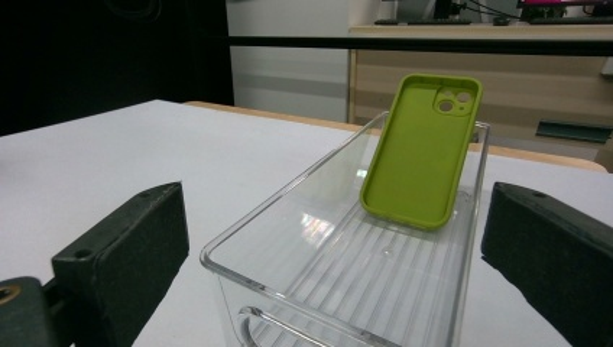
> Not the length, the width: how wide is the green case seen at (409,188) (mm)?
73
